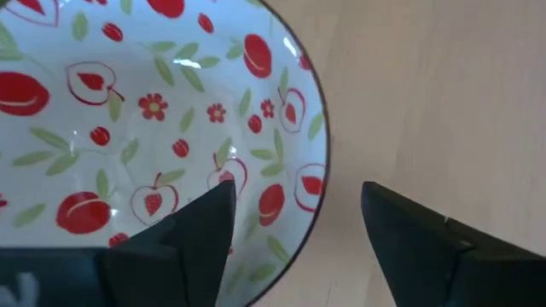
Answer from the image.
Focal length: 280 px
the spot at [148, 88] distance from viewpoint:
15.9 cm
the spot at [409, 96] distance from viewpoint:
16.9 cm
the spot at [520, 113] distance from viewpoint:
16.9 cm
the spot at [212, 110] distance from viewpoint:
15.9 cm
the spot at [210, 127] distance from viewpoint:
15.9 cm
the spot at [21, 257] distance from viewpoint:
3.5 cm
